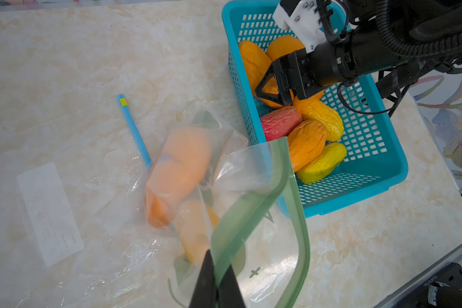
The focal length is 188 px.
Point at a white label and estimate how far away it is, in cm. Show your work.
Pixel: (47, 211)
Edge pixels: (35, 169), (65, 258)
Apparent span = √((65 - 35)² + (258 - 169)²) = 94 px
Physical span ≈ 13.6 cm
Distance from the camera = focal length × physical span / apparent span = 188 × 13.6 / 94 = 27.2 cm
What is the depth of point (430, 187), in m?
0.46
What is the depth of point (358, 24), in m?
0.21
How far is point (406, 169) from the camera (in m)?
0.31
